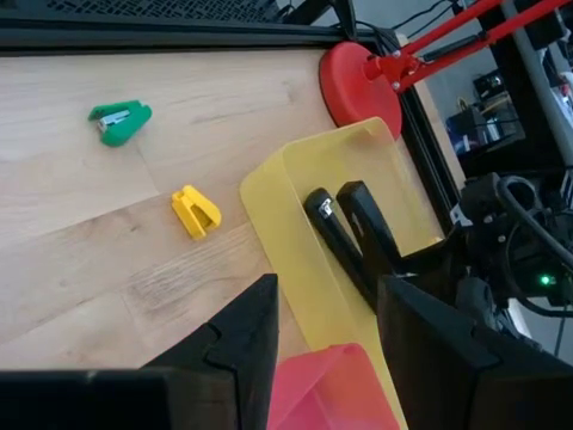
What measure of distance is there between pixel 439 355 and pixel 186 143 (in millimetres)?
282

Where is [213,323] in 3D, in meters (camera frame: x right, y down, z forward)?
(-0.014, 0.021, 0.076)

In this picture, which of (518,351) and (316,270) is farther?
(316,270)

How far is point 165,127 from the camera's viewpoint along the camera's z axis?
1.005 ft

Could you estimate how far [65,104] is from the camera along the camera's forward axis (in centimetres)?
25.7

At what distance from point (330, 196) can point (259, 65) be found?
156mm

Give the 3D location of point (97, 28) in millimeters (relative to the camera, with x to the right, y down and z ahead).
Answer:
(-133, -131, 272)

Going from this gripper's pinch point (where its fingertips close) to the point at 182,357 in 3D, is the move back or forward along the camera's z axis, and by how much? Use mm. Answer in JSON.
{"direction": "back", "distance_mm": 47}

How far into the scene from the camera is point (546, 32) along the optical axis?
0.76 m

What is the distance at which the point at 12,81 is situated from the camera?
9.40 inches

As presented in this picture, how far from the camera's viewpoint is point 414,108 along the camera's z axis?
1.992 ft

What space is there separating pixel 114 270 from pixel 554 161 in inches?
35.05

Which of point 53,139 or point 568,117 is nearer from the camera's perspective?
point 53,139

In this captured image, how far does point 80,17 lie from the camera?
26.3 cm

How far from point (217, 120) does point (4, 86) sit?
0.16 m

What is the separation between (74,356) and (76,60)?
7.77 inches

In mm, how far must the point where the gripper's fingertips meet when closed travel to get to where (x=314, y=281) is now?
211

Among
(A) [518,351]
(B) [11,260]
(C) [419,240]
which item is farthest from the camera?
(C) [419,240]

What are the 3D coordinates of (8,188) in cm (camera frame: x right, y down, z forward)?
(-16.0, -1.6, 22.3)

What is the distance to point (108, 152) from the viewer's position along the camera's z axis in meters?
0.27

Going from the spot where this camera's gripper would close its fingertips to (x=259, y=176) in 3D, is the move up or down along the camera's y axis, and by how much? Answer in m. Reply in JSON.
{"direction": "up", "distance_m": 0.052}

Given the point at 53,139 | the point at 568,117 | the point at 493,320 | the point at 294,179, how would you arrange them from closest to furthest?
the point at 53,139, the point at 493,320, the point at 294,179, the point at 568,117

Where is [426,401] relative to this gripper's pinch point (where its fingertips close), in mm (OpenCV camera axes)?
(17, 17, -34)

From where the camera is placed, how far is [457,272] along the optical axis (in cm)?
31.8

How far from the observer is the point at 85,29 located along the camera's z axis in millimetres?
266

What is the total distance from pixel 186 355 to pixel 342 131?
35.0 centimetres

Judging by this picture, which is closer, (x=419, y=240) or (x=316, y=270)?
(x=316, y=270)
